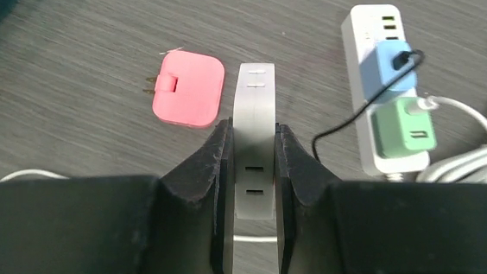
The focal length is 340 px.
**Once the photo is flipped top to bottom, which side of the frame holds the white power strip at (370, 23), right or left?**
Right

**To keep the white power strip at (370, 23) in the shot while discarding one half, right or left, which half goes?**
Left

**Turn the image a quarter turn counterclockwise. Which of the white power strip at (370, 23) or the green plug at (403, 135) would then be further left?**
The white power strip

